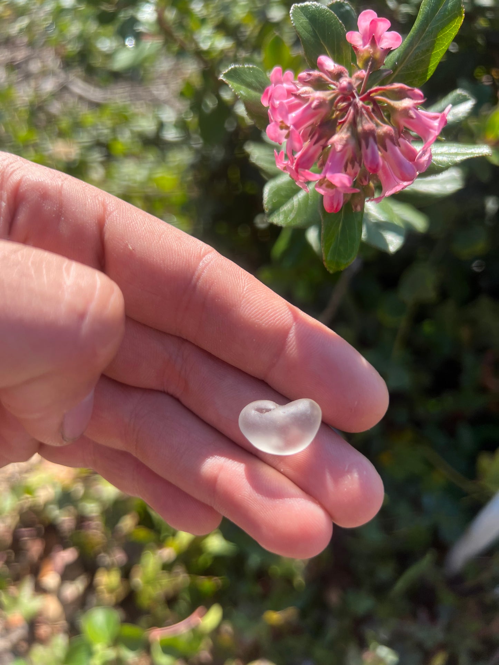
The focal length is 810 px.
**Question:** Actual length of the sea glass heart, please. In centimeters, please.
**Answer:** 2.1

**Question:** Tell me the width of the pink flower cluster in the real world. In centimeters, please.
**Answer:** 4.0

**Question:** What's the distance from my viewpoint to the pink flower cluster in centimeters?
**Answer:** 17.7

